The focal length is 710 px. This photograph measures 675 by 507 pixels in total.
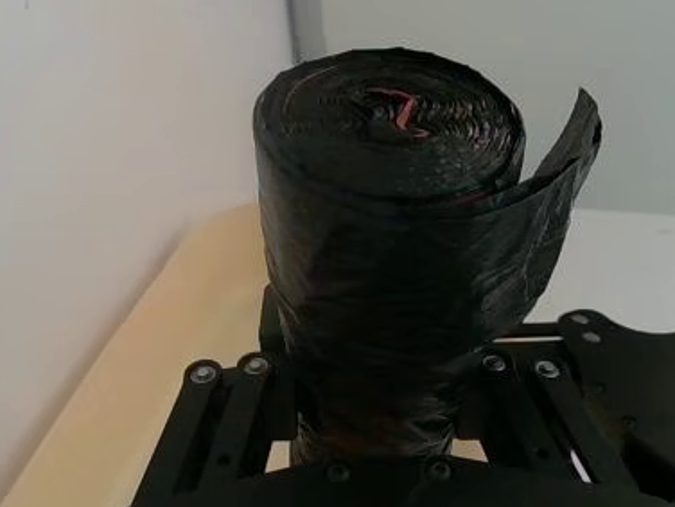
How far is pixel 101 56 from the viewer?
431 mm

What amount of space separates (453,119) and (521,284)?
3.2cm

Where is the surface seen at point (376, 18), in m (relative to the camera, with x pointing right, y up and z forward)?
(0.043, 0.258, 0.772)

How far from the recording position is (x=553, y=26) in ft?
2.46

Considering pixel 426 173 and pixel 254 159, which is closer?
pixel 426 173

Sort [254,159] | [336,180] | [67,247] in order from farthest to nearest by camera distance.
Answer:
[254,159] > [67,247] > [336,180]

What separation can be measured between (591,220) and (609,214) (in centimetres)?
2.1

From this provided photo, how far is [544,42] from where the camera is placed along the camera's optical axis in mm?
758

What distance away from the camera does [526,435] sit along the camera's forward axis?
141mm

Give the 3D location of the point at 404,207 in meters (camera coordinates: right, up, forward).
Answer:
(0.010, 0.007, 0.107)

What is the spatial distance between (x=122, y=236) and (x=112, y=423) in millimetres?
129

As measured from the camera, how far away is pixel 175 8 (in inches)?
20.35

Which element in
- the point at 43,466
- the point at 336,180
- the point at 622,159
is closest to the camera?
the point at 336,180

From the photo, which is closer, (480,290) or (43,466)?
(480,290)

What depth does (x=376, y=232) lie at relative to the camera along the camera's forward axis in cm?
10.9

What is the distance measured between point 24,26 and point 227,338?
0.873 feet

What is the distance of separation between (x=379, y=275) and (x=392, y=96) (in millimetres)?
33

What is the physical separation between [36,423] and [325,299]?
0.35 meters

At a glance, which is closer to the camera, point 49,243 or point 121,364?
point 49,243

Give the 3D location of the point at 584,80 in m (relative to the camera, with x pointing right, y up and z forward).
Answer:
(0.274, 0.192, 0.773)

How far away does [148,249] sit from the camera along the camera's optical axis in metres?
0.52

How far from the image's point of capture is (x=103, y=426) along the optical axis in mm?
415

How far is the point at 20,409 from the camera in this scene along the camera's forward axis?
1.304ft
